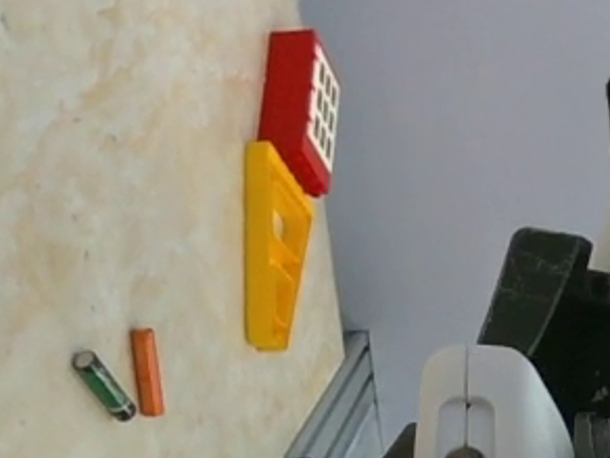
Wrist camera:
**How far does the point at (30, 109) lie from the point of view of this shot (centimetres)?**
I'd estimate 40.0 cm.

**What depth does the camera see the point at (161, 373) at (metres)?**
The point at (161, 373) sits about 0.489 m away.

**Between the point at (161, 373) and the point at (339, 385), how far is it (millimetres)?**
Close to 314 mm.

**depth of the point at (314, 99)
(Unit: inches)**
25.6 in from the camera.

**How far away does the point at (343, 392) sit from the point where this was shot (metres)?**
Estimated at 0.786 m.

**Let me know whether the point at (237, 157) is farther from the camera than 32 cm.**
Yes

